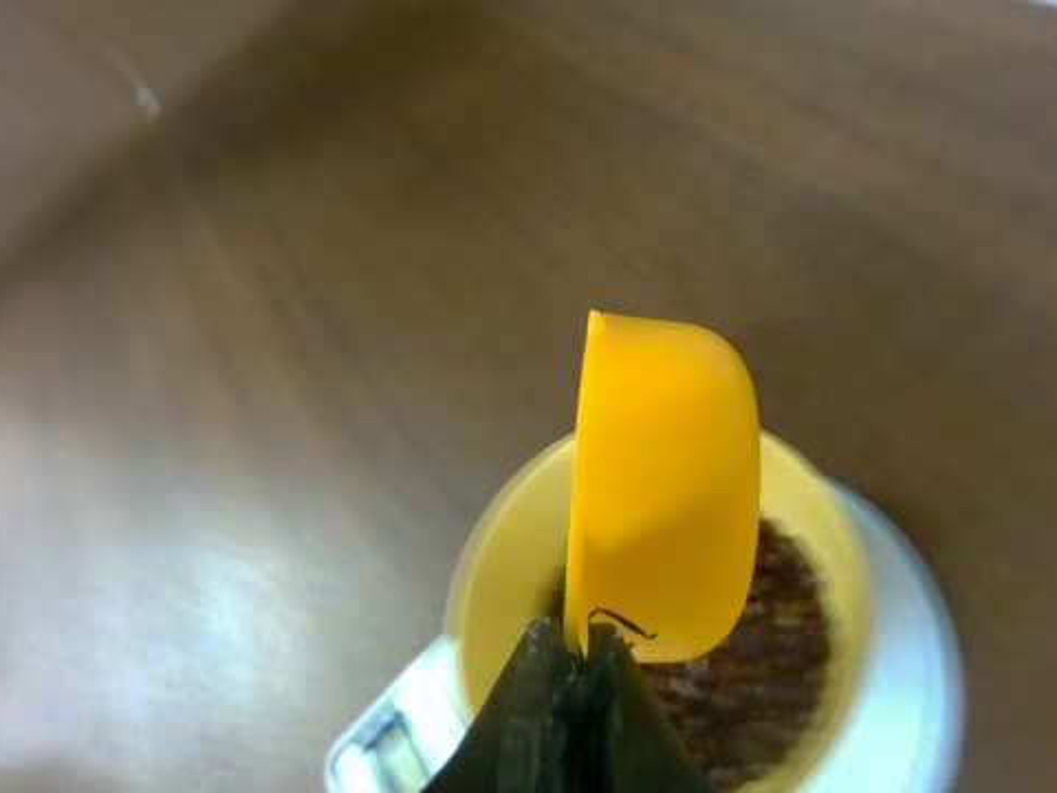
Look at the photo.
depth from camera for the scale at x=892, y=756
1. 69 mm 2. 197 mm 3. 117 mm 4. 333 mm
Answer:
2
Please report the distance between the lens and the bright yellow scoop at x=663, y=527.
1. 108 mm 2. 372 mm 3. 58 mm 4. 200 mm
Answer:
1
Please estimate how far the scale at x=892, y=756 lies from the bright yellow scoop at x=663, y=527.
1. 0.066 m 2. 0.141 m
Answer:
2
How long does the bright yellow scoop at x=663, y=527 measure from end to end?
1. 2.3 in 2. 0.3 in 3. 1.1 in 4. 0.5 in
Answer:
1
